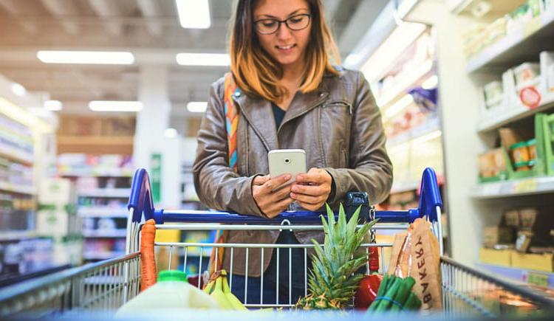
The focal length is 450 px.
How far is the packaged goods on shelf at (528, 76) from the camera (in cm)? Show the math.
Opposite edges: (513, 73), (540, 73)
Actual span ≈ 13.8 cm
Apparent span = 540 - 513 = 27 px
Distance = focal length · actual span / apparent span = 450 · 13.8 / 27 = 230.0 cm
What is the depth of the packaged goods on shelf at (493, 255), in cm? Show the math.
Opposite edges: (479, 255), (511, 258)
Actual span ≈ 17.4 cm
Apparent span = √((511 - 479)² + (258 - 255)²) = 32 px
Distance = focal length · actual span / apparent span = 450 · 17.4 / 32 = 244.7 cm
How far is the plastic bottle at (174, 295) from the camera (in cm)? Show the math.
Opposite edges: (117, 310), (214, 300)
Actual span ≈ 14.0 cm
Apparent span = √((214 - 117)² + (310 - 300)²) = 98 px
Distance = focal length · actual span / apparent span = 450 · 14.0 / 98 = 64.3 cm
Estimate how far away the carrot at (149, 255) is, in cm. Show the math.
Opposite edges: (147, 220), (149, 287)
Actual span ≈ 14.7 cm
Apparent span = √((149 - 147)² + (287 - 220)²) = 67 px
Distance = focal length · actual span / apparent span = 450 · 14.7 / 67 = 98.7 cm
